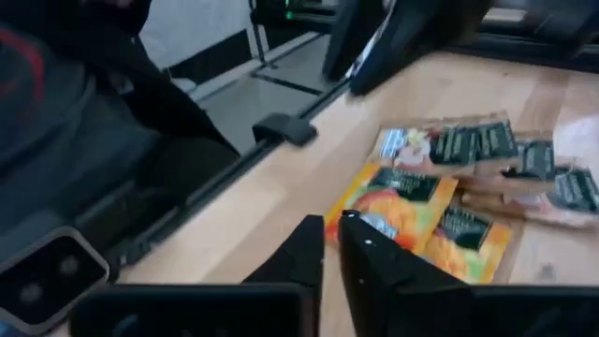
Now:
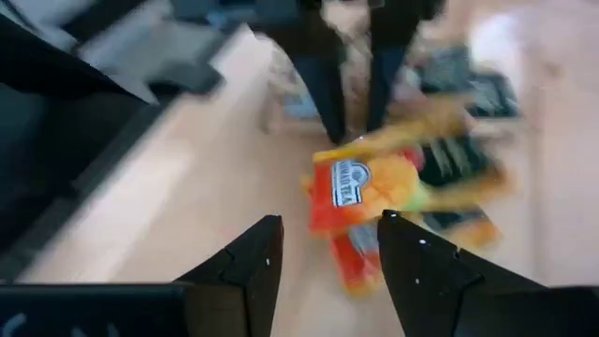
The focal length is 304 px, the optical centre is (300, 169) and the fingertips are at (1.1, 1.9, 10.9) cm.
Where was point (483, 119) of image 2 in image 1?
[566, 209]
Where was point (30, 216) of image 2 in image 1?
[156, 215]
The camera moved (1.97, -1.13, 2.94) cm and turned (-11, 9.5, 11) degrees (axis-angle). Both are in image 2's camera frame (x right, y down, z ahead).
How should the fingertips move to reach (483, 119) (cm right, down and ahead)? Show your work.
Match in image 1: (566, 209)
Lens distortion: small, but the point shifts too little to triangulate reliably
Depth by eye ≈ 17.4 cm
Right of the camera = (x − centre x) × depth ÷ focal length = (483 − 300) × 17.4 ÷ 304 = 10.5 cm
Down from the camera = (y − centre y) × depth ÷ focal length = (119 − 169) × 17.4 ÷ 304 = -2.9 cm
Offset = (right, down, depth) − fingertips = (10.5, -2.9, 17.4) − (1.1, 1.9, 10.9) = (9.4, -4.8, 6.5) cm
Between the fingers? no
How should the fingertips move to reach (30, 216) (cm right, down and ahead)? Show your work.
Match in image 1: (156, 215)
Lens distortion: small
Without the rotation = (156, 215) rotated by (11, -9.5, -11) degrees = (99, 192)
Parallax in x = 99 − 30 = 69 px
Pixels from centre = 99 − 300 = -201 px
Depth = (focal length × move right − pixels from centre × move ahead) ÷ parallax = (304 × 1.97 − (-201) × 2.94) ÷ 69 = (598.88 − (-590.94)) ÷ 69 = 1189.82 ÷ 69 = 17.2 cm
Right of the camera ≈ -15.5 cm
Down from the camera ≈ 2.7 cm
Offset = (right, down, depth) − fingertips = (-15.5, 2.7, 17.2) − (1.1, 1.9, 10.9) = (-16.6, 0.8, 6.3) cm
Between the fingers? no
